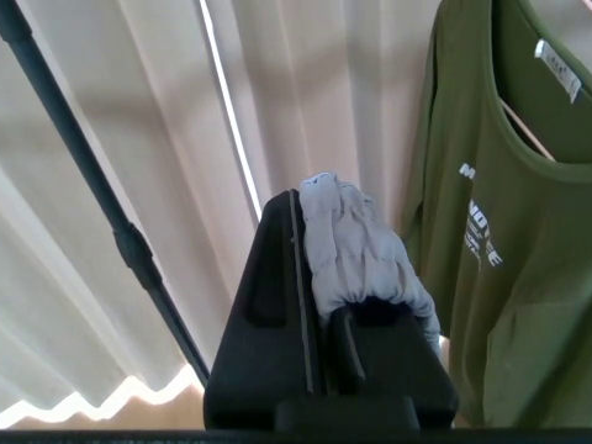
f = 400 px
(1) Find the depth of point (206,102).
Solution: Approximately 58 cm.
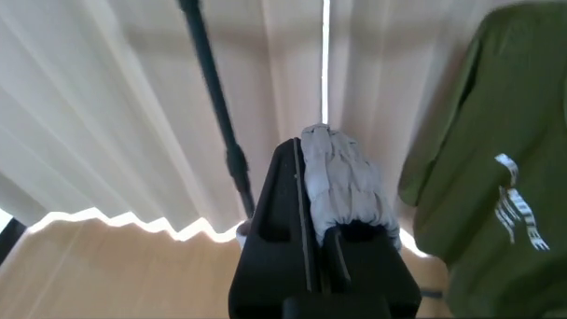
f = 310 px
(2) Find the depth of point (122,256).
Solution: Approximately 132 cm.
